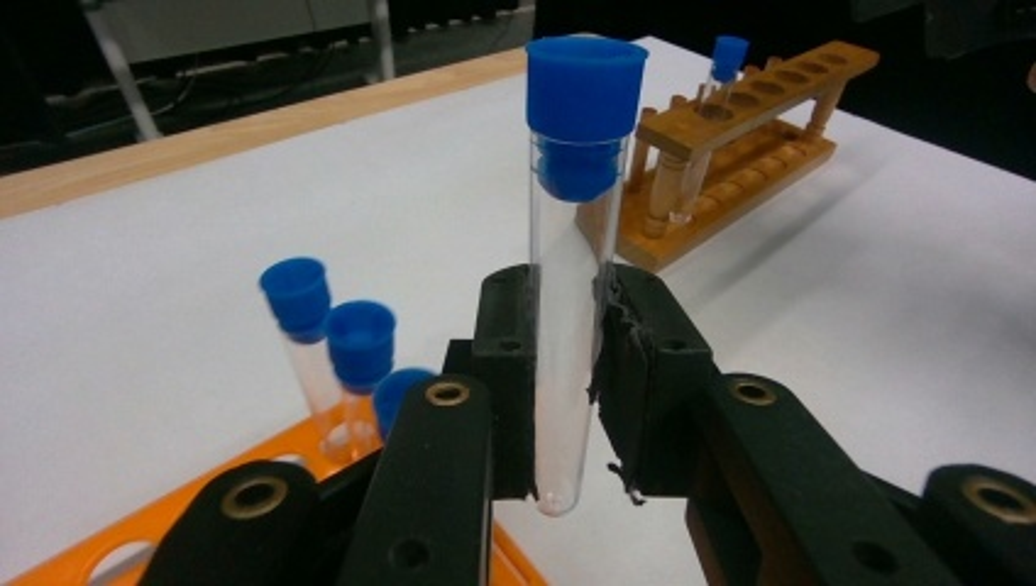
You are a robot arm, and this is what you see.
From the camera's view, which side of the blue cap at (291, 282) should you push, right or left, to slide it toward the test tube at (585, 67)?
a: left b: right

a

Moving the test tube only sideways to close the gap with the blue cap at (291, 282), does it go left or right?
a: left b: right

a

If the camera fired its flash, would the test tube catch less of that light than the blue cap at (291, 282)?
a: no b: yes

a

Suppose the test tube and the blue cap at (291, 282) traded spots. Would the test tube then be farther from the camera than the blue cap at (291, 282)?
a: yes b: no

a

